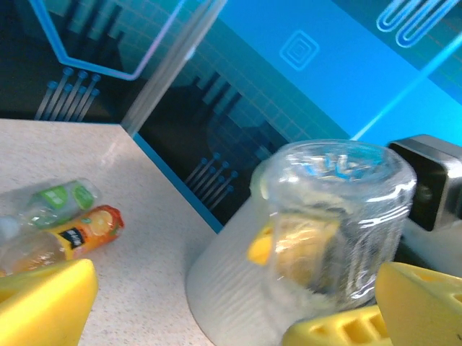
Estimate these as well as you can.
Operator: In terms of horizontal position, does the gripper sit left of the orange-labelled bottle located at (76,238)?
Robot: nope
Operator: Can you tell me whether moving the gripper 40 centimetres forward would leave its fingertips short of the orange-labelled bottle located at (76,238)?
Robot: nope
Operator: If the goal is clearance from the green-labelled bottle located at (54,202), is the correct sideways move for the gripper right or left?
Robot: right
